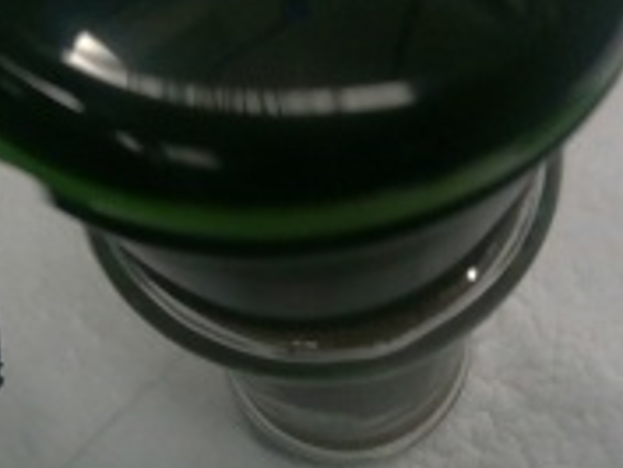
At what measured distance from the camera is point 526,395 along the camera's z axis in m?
0.134

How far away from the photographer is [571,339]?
5.40 inches

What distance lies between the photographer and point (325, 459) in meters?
0.133

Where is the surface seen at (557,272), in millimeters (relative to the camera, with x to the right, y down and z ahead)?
(45, 7, 142)

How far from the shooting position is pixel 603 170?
14.8cm

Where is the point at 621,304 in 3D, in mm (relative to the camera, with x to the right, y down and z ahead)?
(55, 12, 139)

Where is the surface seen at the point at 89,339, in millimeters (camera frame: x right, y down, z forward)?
(-41, 20, 144)

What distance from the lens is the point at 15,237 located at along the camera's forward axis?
0.502 ft

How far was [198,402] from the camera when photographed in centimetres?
13.9

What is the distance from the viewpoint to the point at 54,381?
142mm

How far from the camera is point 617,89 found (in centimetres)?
15.5

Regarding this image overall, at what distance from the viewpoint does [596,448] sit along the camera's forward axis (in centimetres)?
13.0

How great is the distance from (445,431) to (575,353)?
27 millimetres
